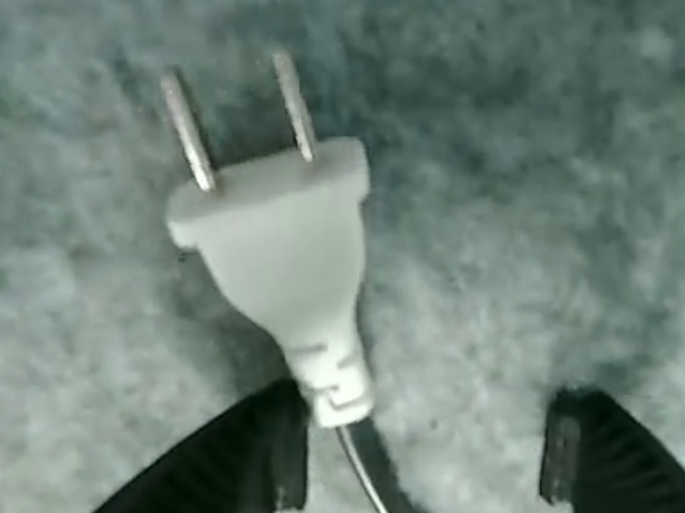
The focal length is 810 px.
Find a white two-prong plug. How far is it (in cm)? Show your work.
Pixel: (275, 226)
Edge pixels: (179, 244), (363, 237)
Size in the image = √((363 − 179)² + (244 − 237)²) = 184 px
Actual size ≈ 2.2 cm
Distance from the camera = focal length × actual size ÷ size in the image = 810 × 2.2 ÷ 184 = 9.7 cm
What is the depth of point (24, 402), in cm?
11.4
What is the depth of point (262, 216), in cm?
9.7
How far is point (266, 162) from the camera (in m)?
0.100
